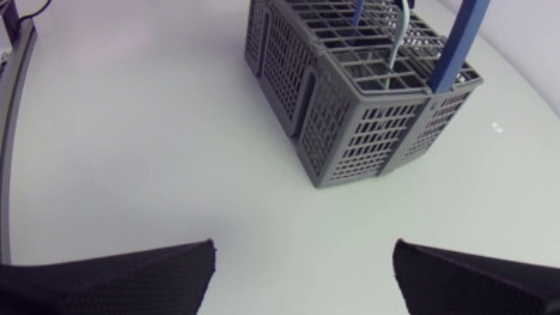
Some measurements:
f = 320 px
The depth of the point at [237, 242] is 24.9 centimetres.
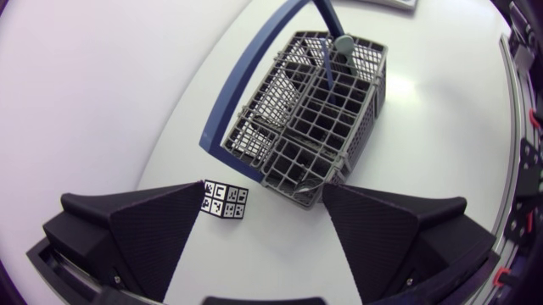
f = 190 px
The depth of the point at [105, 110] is 44.1 centimetres.
